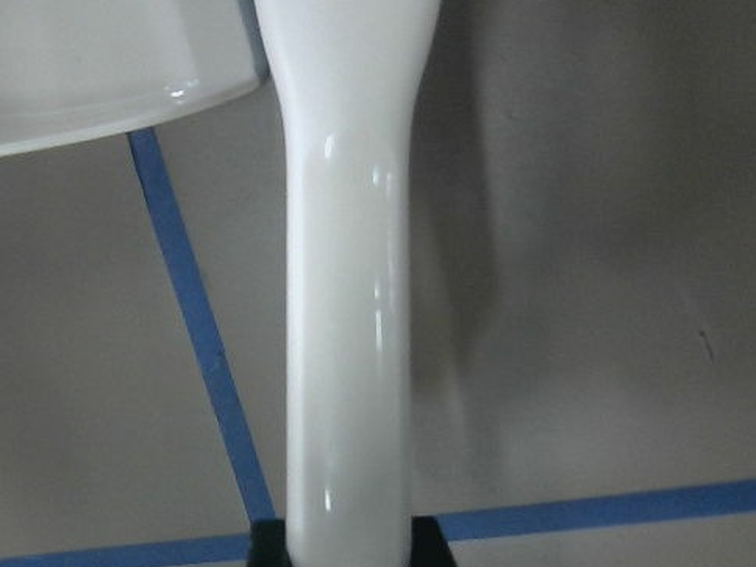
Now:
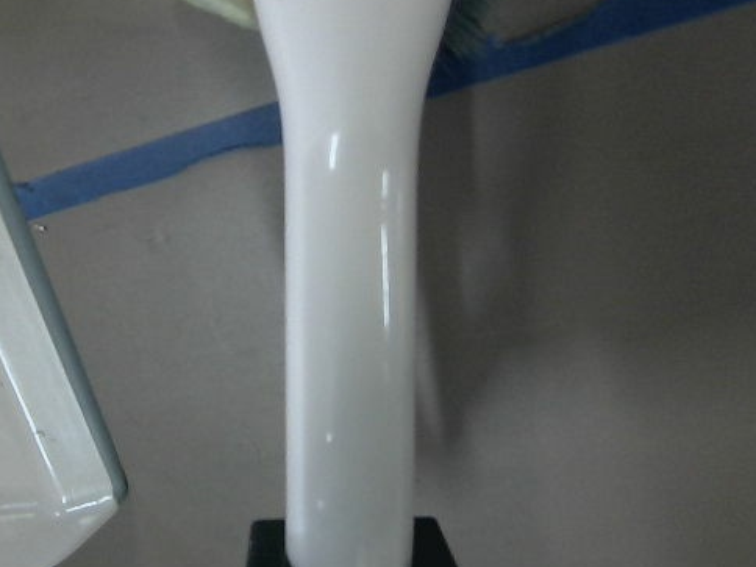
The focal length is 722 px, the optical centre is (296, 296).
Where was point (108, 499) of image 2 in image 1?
[246, 75]
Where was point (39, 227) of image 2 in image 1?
out of view
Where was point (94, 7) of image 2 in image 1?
out of view
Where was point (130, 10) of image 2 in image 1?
out of view
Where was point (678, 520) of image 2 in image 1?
out of view
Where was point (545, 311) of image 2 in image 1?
out of view
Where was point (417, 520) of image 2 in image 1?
on the gripper
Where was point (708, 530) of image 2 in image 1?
out of view
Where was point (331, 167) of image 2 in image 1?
moved
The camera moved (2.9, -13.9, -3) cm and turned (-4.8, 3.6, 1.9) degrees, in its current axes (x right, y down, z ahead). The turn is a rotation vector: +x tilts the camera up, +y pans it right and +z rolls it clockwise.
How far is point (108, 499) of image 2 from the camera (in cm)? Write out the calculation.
In image 1: (246, 75)
Lens distortion: small
Corrected for the turn = (246, 75) rotated by (4.8, -3.6, -1.9) degrees = (189, 8)
Shift in y = 8 - 499 = -491 px
Pixels from centre = 8 - 296 = -288 px
Depth = (focal length · move down - pixels from centre · move ahead) / shift = (722 · (-13.9) - (-288) · (-3)) / (-491) = (-10035.8 - 864) / (-491) = -10899.8 / (-491) = 22.2 cm
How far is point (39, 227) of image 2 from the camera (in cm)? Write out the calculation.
In image 1: out of view, so can't triangulate
Depth by eye ≈ 19.6 cm
